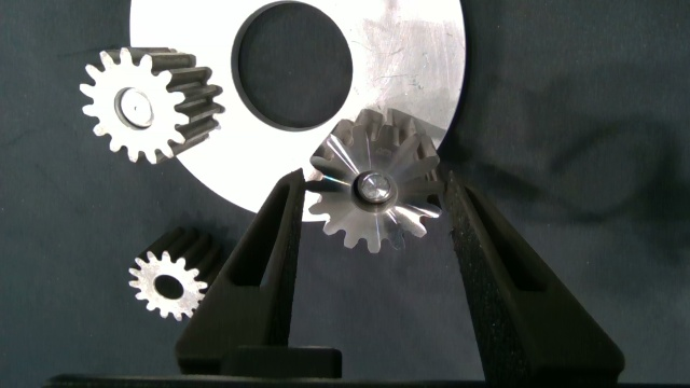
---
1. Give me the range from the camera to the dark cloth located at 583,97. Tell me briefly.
About 142 mm.
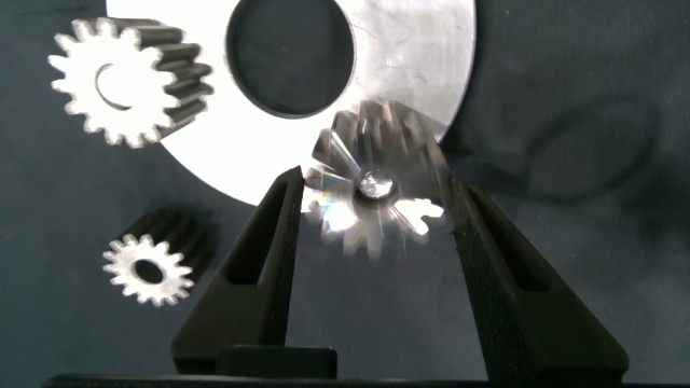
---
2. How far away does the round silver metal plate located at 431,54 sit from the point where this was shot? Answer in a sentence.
The depth is 129 mm.
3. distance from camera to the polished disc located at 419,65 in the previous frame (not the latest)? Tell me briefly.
135 mm from the camera.
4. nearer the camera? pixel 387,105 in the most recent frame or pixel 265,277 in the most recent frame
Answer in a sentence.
That would be pixel 265,277 in the most recent frame.
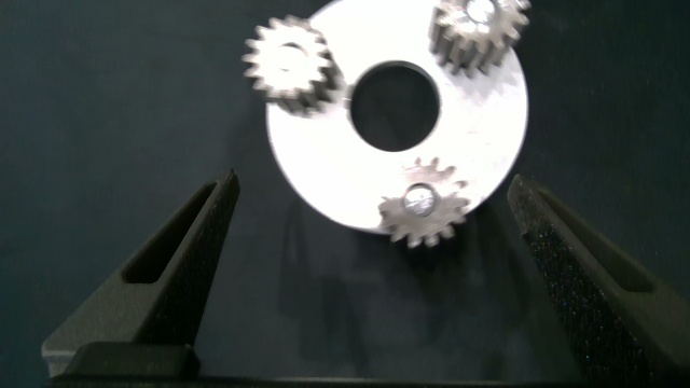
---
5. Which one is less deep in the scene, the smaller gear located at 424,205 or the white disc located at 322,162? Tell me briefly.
the smaller gear
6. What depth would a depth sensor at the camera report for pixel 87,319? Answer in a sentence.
It's 66 mm away.
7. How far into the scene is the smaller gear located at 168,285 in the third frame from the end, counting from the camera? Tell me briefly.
Roughly 177 mm from the viewpoint.
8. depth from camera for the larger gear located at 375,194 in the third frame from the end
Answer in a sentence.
It's roughly 123 mm from the lens.
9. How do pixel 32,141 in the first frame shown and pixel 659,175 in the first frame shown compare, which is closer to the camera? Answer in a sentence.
Pixel 659,175 in the first frame shown is in front.
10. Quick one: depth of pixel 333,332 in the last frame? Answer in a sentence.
It's roughly 195 mm from the lens.
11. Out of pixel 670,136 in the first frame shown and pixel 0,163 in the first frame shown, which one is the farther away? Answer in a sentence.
It's pixel 0,163 in the first frame shown.
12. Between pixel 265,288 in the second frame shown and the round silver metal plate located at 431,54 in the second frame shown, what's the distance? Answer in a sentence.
It comes to 102 mm.
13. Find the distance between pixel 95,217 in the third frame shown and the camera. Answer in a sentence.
It's about 217 mm away.
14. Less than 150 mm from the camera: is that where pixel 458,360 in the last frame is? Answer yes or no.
no
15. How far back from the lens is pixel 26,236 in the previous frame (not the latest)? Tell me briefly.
Roughly 194 mm from the viewpoint.
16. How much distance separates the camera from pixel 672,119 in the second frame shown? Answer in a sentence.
That's 143 mm.
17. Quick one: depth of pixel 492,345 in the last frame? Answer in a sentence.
It's 185 mm away.
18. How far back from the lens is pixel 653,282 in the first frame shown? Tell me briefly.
Around 171 mm.
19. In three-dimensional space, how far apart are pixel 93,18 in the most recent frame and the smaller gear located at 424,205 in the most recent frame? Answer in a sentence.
That's roughly 247 mm.
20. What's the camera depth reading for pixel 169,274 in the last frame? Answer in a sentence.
It's 77 mm away.
